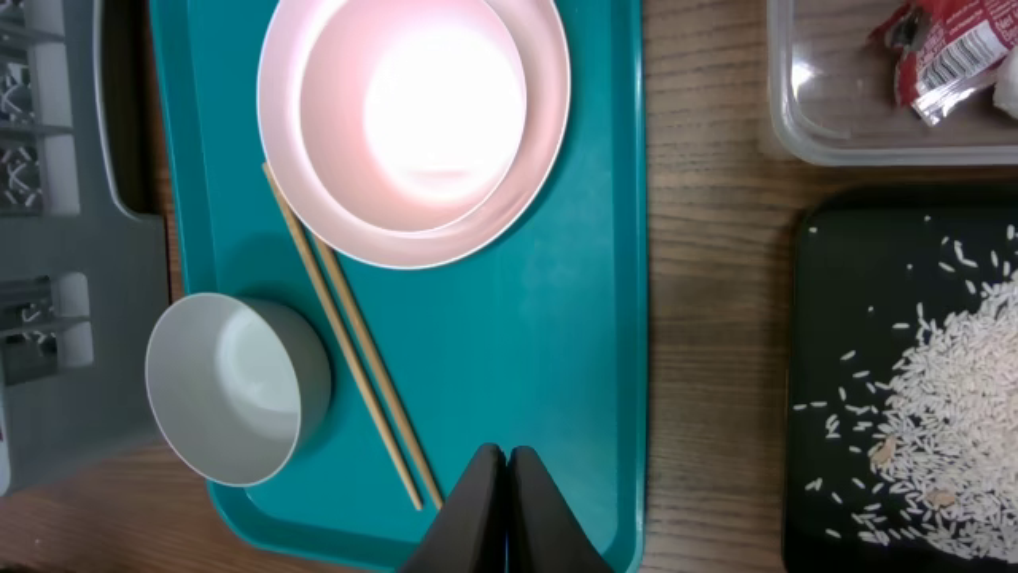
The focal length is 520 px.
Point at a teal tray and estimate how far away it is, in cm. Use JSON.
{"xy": [511, 328], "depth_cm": 30.1}
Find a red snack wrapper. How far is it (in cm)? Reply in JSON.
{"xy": [951, 37], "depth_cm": 20.8}
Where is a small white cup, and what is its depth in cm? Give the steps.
Position in the image: (239, 376)
Opposite edges: (146, 378), (327, 404)
Size in the image = √((327 − 146)² + (404 − 378)²) = 183 px
Actual size ≈ 11.9 cm
Depth = focal length × actual size ÷ size in the image = 520 × 11.9 ÷ 183 = 33.8 cm
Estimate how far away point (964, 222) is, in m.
0.230
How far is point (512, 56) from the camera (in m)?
0.268
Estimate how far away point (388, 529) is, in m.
0.345
